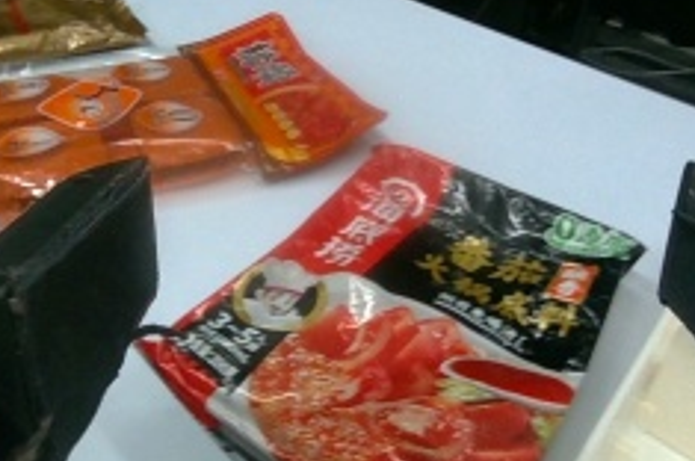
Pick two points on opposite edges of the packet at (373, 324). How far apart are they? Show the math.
Physical size ≈ 13.7 cm
Edges: (248, 267), (562, 412)
Size in the image = √((562 − 248)² + (412 − 267)²) = 346 px
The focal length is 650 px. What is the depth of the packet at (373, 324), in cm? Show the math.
Distance from the camera = focal length × physical size ÷ size in the image = 650 × 13.7 ÷ 346 = 25.7 cm
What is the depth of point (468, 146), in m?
0.431
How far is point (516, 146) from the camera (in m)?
0.435
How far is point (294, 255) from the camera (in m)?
0.290
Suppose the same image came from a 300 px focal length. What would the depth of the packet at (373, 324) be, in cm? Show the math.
Distance from the camera = focal length × physical size ÷ size in the image = 300 × 13.7 ÷ 346 = 11.9 cm
